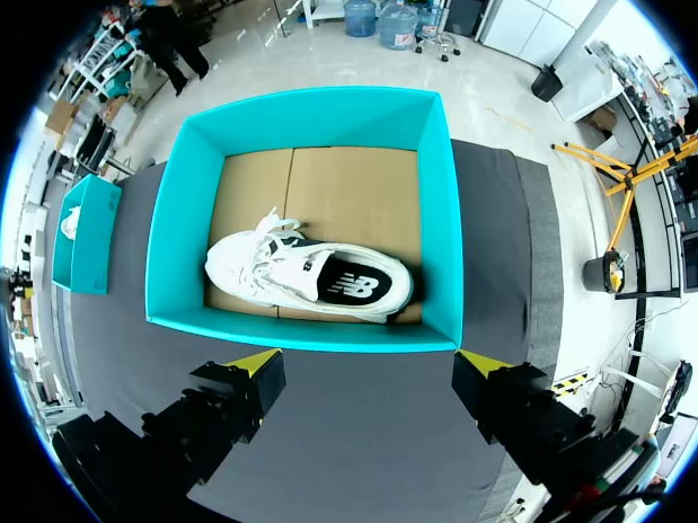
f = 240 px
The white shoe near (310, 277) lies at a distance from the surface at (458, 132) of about 1421 millimetres.
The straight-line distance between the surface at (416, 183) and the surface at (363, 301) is 205 millimetres.
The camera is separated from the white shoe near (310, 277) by 229 millimetres.
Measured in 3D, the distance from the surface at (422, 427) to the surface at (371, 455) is 103 millimetres.
